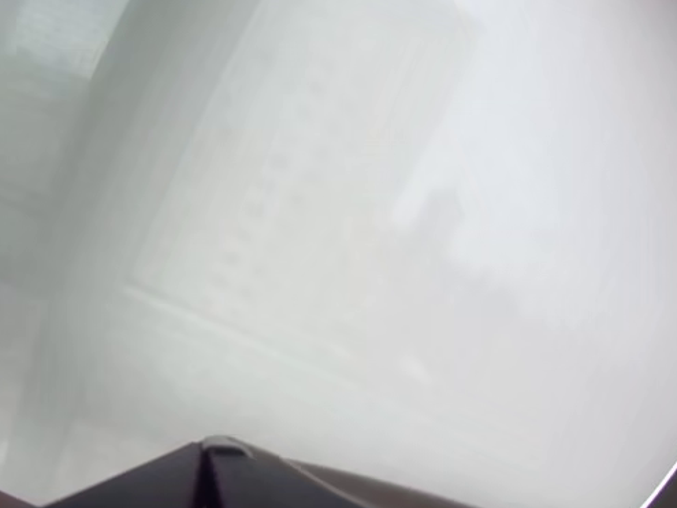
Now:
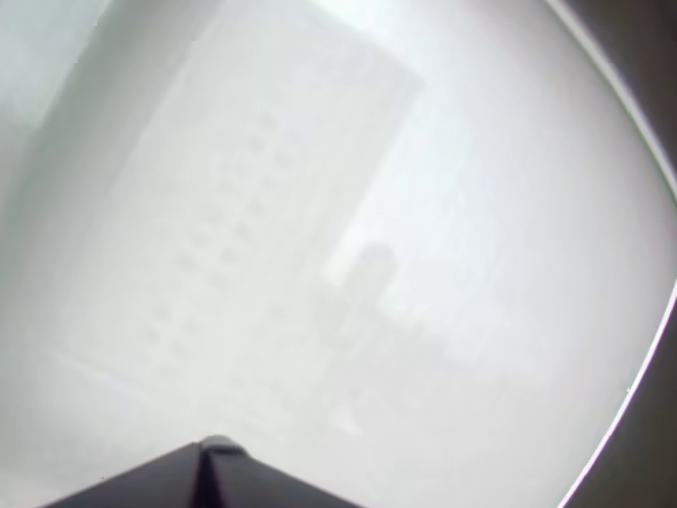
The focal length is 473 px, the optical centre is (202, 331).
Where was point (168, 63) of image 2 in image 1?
out of view
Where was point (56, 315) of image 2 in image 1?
[149, 242]
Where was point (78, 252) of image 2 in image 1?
[177, 158]
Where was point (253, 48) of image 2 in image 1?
out of view
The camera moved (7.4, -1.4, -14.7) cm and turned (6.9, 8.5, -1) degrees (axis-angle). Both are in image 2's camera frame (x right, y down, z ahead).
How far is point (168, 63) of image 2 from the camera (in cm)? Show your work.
Same point in image 1: out of view, so can't triangulate
Estimated depth ≈ 55.1 cm
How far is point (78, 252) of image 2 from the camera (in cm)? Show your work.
Same point in image 1: (177, 158)
Lens distortion: too large to triangulate
Estimated depth ≈ 60.9 cm
